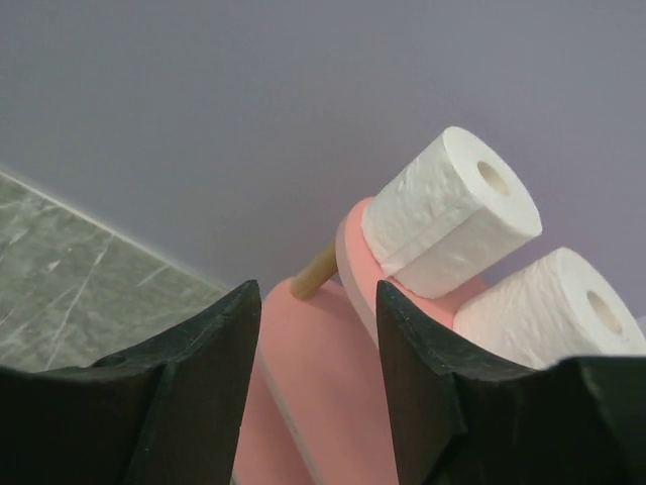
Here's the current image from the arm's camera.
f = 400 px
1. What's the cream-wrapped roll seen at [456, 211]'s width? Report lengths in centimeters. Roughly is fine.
Just about 14 cm.
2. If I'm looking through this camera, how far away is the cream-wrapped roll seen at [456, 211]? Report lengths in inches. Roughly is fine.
About 11 in.
